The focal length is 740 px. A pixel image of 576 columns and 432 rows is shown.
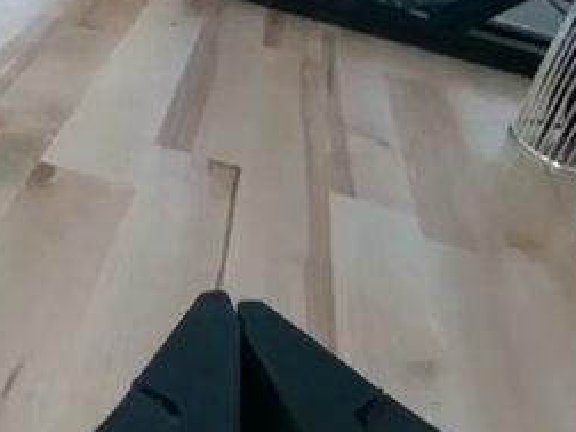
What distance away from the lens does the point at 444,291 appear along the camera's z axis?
0.318 metres

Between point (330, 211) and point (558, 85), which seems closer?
point (330, 211)

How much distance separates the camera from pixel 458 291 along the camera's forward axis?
0.321 metres

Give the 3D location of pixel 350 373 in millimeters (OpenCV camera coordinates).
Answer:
(6, 17, 82)

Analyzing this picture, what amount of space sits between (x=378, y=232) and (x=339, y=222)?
19 millimetres

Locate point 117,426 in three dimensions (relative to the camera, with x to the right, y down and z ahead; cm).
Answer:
(-1.6, 1.9, 6.7)

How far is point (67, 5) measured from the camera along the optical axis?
18.58 inches

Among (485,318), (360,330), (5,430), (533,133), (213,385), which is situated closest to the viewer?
(213,385)

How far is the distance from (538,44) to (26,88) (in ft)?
1.471

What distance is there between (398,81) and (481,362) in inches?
11.19

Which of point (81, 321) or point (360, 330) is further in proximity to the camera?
point (360, 330)

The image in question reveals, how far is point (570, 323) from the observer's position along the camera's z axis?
1.073ft

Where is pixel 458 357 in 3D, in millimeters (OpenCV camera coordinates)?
(60, 51, 283)

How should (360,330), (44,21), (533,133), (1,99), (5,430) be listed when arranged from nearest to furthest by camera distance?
1. (5,430)
2. (360,330)
3. (1,99)
4. (44,21)
5. (533,133)

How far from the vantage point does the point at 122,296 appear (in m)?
0.252

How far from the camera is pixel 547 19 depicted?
0.725 metres

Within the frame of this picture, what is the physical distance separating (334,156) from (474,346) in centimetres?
13.8

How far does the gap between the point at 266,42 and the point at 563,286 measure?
10.39 inches

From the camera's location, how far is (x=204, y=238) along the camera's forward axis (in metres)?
0.295

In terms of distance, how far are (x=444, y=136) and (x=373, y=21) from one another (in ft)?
0.567

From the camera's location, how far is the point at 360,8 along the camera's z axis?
1.954 feet

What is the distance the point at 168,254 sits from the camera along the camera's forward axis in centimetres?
27.9
